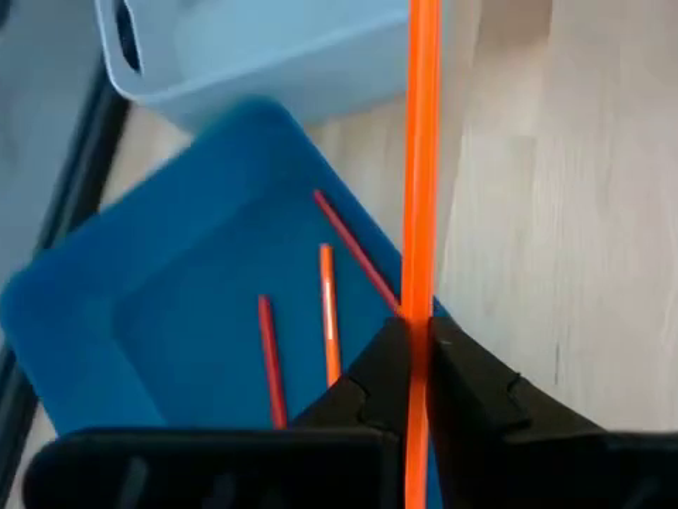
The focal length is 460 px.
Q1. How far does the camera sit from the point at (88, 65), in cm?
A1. It's roughly 35.3 cm from the lens.

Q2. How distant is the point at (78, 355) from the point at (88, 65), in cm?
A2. Somewhere around 21.6 cm.

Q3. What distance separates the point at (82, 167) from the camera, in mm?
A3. Somewhere near 326 mm.

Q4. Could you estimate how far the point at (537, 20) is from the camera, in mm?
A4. I'd estimate 303 mm.

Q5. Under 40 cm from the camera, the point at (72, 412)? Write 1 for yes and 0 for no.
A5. 1

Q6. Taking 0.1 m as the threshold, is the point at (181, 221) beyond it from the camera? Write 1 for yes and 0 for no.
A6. 1

